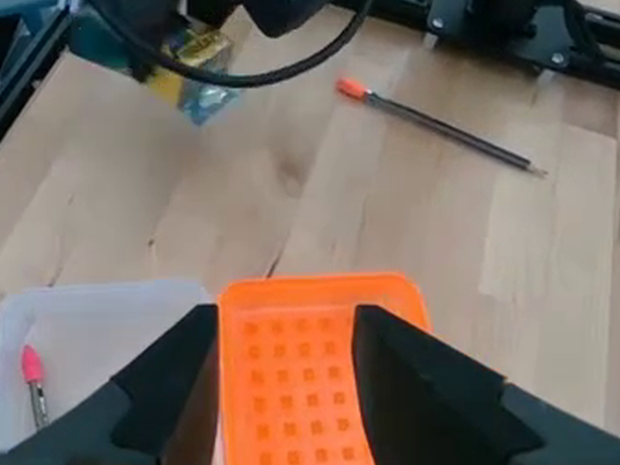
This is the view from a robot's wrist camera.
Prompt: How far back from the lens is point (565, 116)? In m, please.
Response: 0.559 m

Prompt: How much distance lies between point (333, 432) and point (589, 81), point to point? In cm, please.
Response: 41.0 cm

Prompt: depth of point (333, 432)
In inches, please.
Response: 14.8 in

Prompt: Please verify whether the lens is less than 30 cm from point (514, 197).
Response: no

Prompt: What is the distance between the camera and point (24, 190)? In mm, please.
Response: 422 mm

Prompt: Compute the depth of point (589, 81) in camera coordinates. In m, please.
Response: 0.587 m

